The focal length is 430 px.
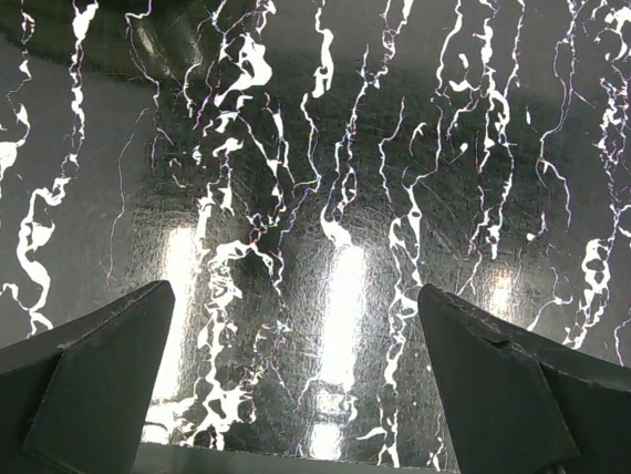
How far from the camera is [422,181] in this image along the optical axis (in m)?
0.338

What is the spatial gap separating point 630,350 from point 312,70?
0.346 meters

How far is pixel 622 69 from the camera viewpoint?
1.178 feet

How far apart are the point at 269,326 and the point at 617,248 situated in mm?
291

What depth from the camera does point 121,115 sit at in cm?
30.9

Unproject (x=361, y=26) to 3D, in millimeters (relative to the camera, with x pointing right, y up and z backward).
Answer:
(35, 161, -331)

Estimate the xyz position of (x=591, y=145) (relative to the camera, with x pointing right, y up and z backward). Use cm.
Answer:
(22.5, 7.4, -35.6)

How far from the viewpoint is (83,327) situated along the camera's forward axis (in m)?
0.098

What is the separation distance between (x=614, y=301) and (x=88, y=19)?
466mm

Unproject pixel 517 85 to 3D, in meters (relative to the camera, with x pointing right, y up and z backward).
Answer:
(0.161, 0.120, -0.348)

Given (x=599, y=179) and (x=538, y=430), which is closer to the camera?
(x=538, y=430)

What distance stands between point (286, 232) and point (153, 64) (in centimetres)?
15.6

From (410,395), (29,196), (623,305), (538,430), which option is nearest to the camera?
(538,430)

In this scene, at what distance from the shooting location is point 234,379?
32.1 cm

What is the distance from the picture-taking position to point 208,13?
0.316 m

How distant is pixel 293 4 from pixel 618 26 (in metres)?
0.265

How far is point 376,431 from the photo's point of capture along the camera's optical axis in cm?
33.6

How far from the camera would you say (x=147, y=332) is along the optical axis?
12.4cm

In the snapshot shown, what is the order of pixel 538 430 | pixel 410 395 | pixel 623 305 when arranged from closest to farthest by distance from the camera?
pixel 538 430 < pixel 410 395 < pixel 623 305

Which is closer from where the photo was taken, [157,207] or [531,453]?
[531,453]

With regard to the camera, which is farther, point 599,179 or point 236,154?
point 599,179

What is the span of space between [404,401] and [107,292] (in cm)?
24.0

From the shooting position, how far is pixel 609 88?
358 millimetres
